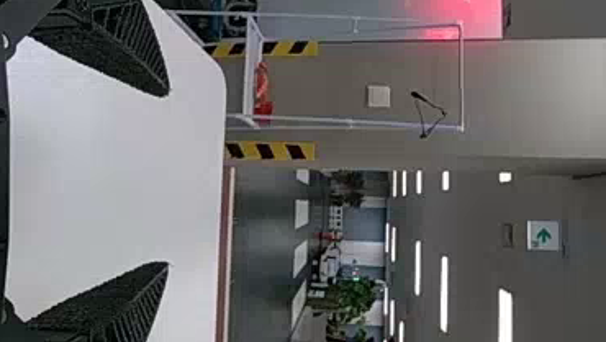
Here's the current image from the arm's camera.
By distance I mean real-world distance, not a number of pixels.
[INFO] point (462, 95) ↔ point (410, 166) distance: 0.8 meters.
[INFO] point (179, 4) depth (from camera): 2.2 meters.
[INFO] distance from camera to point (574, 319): 2.6 meters.
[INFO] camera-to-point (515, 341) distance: 3.5 meters.
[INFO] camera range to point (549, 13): 3.1 meters.
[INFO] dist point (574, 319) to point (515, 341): 1.1 meters.
